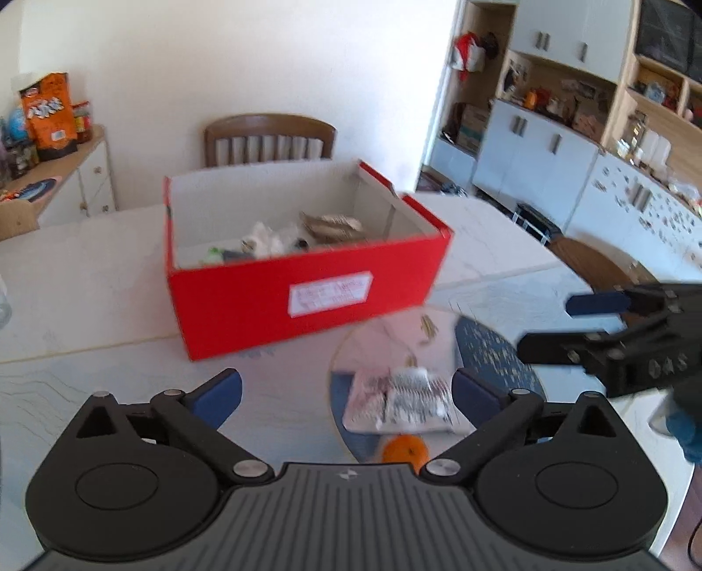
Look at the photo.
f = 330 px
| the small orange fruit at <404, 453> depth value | 9.0 inches |
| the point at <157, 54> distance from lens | 27.8 inches |
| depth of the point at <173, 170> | 39.6 inches |
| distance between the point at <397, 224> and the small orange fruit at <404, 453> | 11.1 inches |
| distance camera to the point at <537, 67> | 75.3 inches |
